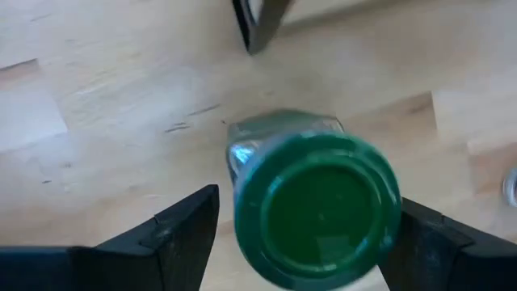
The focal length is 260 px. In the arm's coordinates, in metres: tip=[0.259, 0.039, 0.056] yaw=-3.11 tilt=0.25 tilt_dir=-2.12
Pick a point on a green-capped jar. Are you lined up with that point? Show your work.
Green-capped jar: at (315, 210)
Going straight down, the gripper lands at: (284, 193)
Error right in the picture ≈ -0.002 m
Error up in the picture ≈ 0.009 m, after correcting for the viewing angle (in raw pixels, the point is below the landing spot)
Picture right, in the arm's axes = (cos(yaw), sin(yaw)) = (cos(-3.11), sin(-3.11)) = (-1.000, -0.032)
Picture up, in the arm's axes = (-sin(yaw), cos(yaw)) = (0.032, -1.000)
Move = error right · picture right + error up · picture up = -0.002 · (-1.000, -0.032) + 0.009 · (0.032, -1.000) = (0.002, -0.009) m
New position = tip + move = (0.259, 0.039) + (0.002, -0.009) = (0.261, 0.030) m
Distance to move = √(0.002² + (-0.009)²) = 0.009 m
Lined up (within 0.02 m)? 0.009 < 0.02, so yes
